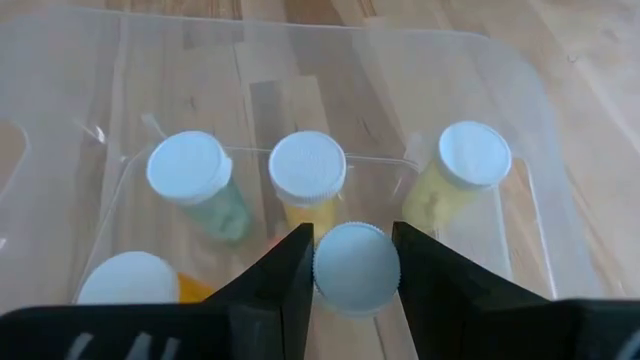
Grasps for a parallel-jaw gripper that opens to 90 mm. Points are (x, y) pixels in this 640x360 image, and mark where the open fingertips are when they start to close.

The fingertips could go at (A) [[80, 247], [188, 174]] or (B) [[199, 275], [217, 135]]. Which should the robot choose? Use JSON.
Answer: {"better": "B", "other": "finger_hits_object"}

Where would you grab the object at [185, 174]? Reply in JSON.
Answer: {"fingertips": [[161, 234], [260, 165]]}

